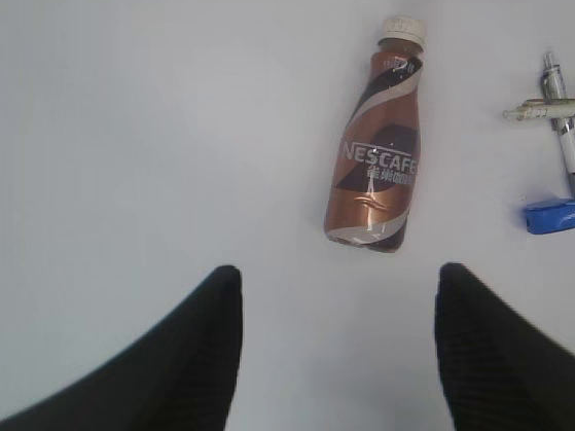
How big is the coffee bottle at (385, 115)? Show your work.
Real size ≈ 16.2 cm
Edge pixels: (361, 246), (405, 16)
Size in the image = √((405 - 361)² + (246 - 16)²) = 234 px
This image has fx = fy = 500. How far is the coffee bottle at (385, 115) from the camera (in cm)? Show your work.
Depth = focal length × real size / size in the image = 500 × 16.2 / 234 = 34.6 cm
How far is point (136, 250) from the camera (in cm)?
38.7
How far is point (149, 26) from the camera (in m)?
0.39
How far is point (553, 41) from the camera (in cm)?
39.8
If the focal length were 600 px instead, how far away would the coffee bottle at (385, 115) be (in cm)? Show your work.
Depth = focal length × real size / size in the image = 600 × 16.2 / 234 = 41.5 cm
